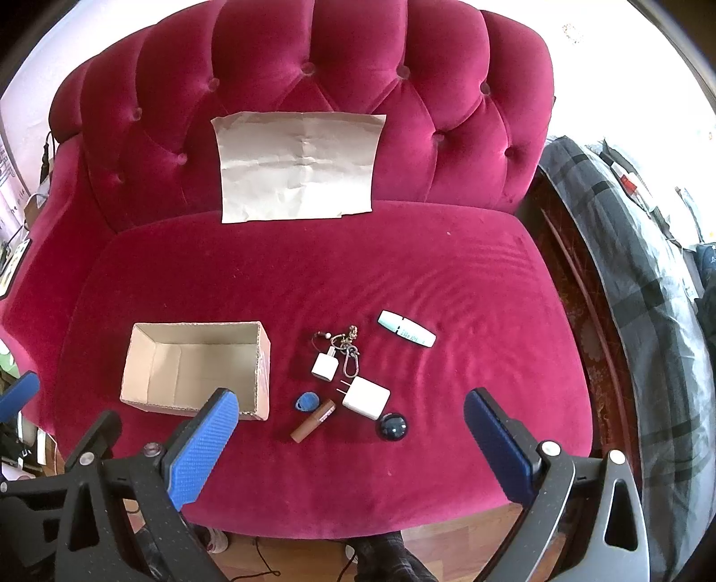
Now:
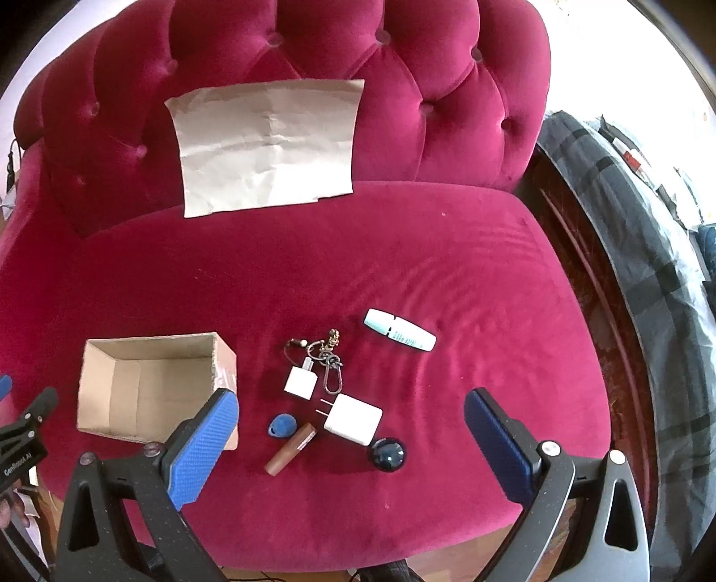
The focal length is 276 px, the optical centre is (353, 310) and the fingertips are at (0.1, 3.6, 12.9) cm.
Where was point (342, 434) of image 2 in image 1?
[356, 409]
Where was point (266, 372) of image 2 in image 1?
[294, 357]
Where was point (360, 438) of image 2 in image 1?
[371, 413]
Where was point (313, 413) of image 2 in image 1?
[333, 392]
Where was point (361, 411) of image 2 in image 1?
[373, 390]
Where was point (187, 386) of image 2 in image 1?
[224, 367]
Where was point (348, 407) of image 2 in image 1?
[363, 386]
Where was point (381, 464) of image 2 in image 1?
[387, 434]
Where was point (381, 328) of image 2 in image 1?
[391, 326]
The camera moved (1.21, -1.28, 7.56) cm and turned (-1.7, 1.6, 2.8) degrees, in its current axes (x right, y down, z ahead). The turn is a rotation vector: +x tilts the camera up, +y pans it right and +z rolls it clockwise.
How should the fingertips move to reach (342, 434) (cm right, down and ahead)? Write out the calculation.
Same point in image 1: (356, 409)
Lens distortion: too large to triangulate
Depth ≈ 26.5 cm
Right of the camera ≈ -1.2 cm
Down from the camera ≈ 12.8 cm
From the fingertips = (right, down, depth) − fingertips = (-1.2, 12.8, 26.5) − (0.1, 3.6, 12.9) = (-1.3, 9.2, 13.6) cm
Between the fingers? no
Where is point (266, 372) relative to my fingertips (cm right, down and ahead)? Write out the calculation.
Same point in image 1: (294, 357)
Lens distortion: too large to triangulate
Depth ≈ 31.0 cm
Right of the camera ≈ -10.4 cm
Down from the camera ≈ 7.3 cm
From the fingertips = (right, down, depth) − fingertips = (-10.4, 7.3, 31.0) − (0.1, 3.6, 12.9) = (-10.5, 3.7, 18.1) cm
Between the fingers? no
